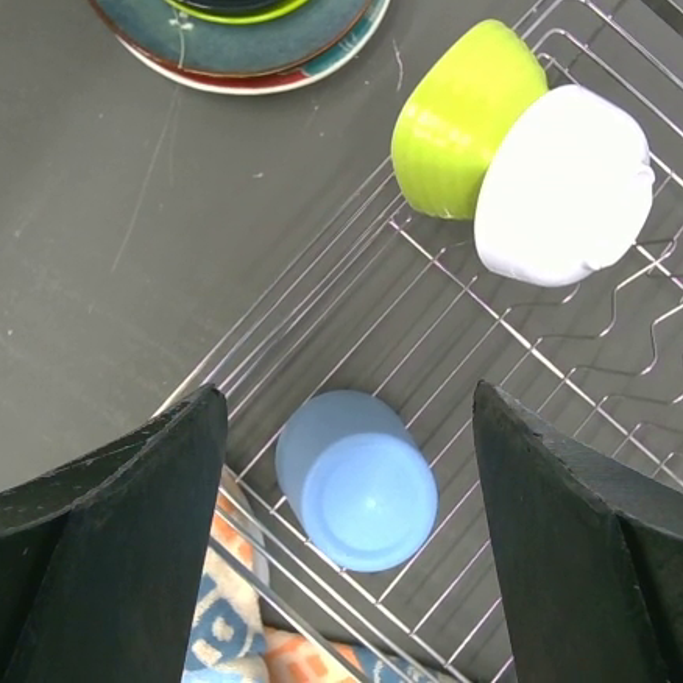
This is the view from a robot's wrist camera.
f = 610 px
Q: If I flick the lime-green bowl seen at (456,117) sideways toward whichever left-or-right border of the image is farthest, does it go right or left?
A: Left
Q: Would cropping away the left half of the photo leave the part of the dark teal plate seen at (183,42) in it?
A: No
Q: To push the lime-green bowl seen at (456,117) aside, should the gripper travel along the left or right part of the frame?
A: Right
